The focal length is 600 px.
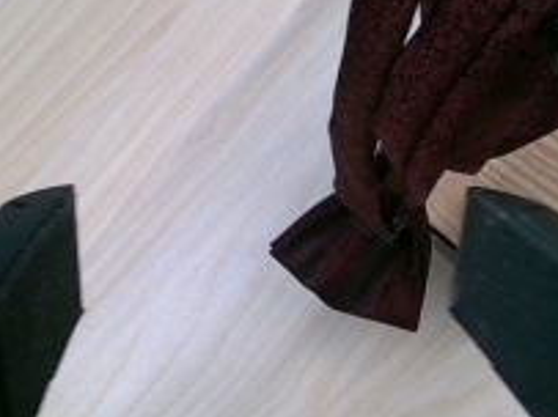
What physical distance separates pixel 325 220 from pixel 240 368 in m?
0.092

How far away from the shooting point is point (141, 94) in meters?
0.311

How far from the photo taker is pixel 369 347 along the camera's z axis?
0.844 ft

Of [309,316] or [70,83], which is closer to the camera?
[309,316]

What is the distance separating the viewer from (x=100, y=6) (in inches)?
13.00

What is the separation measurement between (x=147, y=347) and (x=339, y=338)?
0.091 metres

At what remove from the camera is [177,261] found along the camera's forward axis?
0.285 m

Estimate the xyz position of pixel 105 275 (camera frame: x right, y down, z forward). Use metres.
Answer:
(-0.087, 0.034, 0.292)

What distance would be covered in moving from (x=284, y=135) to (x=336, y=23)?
61 mm

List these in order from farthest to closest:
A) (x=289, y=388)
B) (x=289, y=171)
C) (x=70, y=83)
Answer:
(x=70, y=83), (x=289, y=171), (x=289, y=388)

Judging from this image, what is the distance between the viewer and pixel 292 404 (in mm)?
259

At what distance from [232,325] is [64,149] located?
0.439 feet

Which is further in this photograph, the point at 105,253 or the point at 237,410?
the point at 105,253

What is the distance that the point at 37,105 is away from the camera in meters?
0.325

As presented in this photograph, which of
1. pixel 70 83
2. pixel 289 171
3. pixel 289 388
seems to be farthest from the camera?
pixel 70 83

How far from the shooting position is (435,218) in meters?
0.254

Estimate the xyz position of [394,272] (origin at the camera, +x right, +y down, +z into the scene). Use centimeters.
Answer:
(4.0, 2.3, 21.1)

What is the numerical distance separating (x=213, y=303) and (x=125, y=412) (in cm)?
6.7

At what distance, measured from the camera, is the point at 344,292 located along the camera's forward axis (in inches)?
8.51

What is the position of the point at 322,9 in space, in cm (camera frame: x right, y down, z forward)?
(2.1, -9.7, 29.8)

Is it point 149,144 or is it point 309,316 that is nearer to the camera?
point 309,316

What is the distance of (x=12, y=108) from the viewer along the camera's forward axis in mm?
329

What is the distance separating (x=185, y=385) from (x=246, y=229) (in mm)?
78
